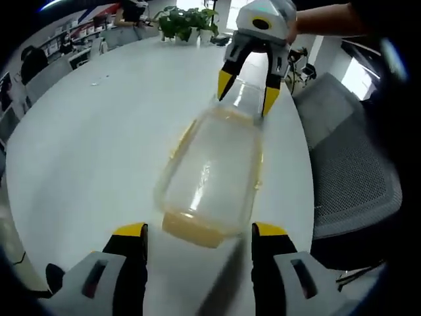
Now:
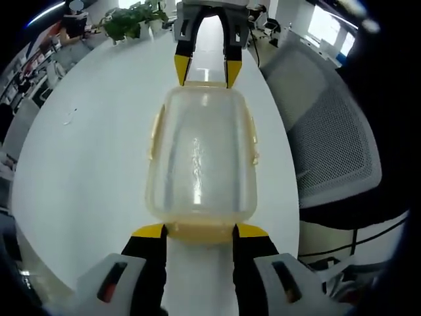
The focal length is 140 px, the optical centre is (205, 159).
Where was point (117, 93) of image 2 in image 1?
[153, 76]
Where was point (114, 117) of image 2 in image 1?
[143, 93]
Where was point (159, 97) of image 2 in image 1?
[193, 90]
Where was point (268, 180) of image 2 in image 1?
[287, 195]
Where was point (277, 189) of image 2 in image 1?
[295, 209]
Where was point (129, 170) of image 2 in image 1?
[138, 139]
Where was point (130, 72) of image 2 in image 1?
[171, 65]
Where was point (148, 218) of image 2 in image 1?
[136, 195]
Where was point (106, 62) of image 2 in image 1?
[150, 53]
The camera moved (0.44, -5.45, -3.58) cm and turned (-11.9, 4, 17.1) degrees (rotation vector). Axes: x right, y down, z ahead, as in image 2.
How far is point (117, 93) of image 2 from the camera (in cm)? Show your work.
In image 1: (153, 76)
Lens distortion: too large to triangulate
Depth by eye ≈ 30.4 cm
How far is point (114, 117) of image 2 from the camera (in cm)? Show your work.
In image 1: (143, 93)
Lens distortion: too large to triangulate
Depth by eye ≈ 26.7 cm
